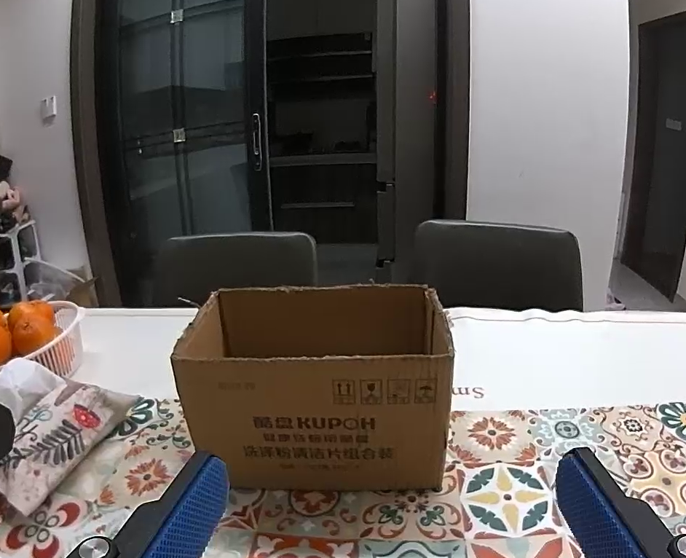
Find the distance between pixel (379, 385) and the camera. 0.33 metres
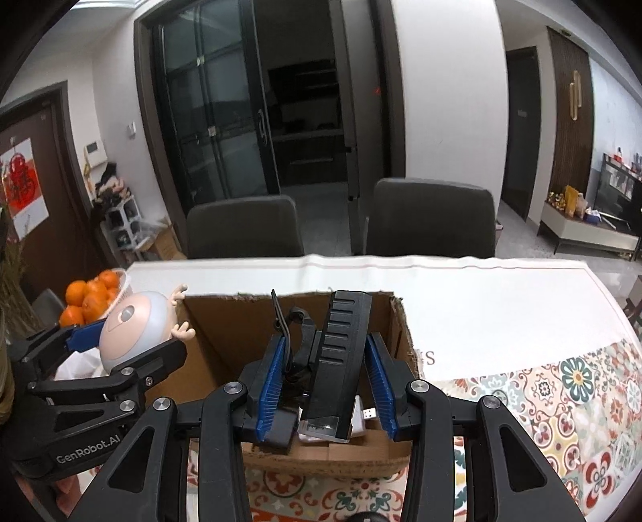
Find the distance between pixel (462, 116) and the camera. 0.89 metres
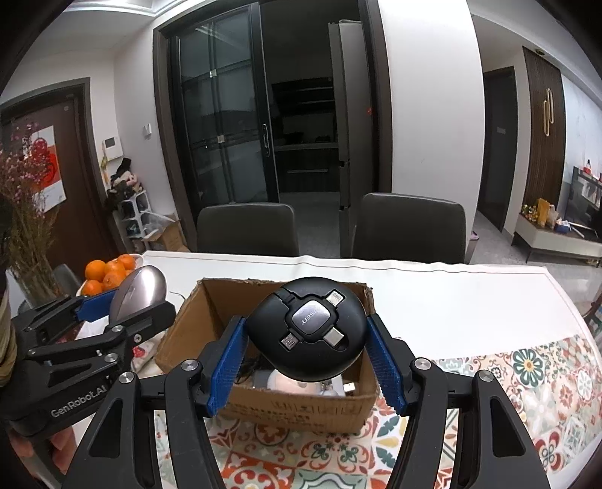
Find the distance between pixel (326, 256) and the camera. 1.91 metres
